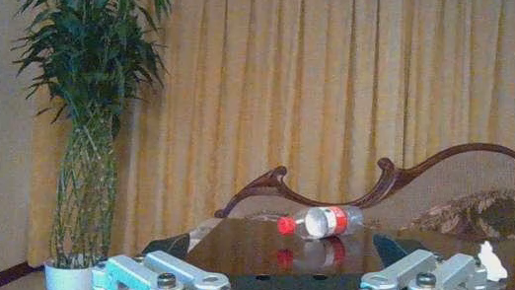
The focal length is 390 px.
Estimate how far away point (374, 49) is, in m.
2.582
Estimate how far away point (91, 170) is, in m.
2.015
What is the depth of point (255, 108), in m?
2.656
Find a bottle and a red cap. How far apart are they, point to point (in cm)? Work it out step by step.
Bottle: pixel (315, 222), depth: about 78.4 cm
Red cap: pixel (286, 225), depth: about 73.1 cm
Offset in the image plane: about 6.1 cm
Depth offset = 78.4 - 73.1 = 5.3 cm
Total distance = sqrt(offset in the image plane^2 + depth offset^2) = sqrt(6.1^2 + 5.3^2) = 8.1 cm
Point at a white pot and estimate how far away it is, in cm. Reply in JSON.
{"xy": [69, 286], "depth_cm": 192.1}
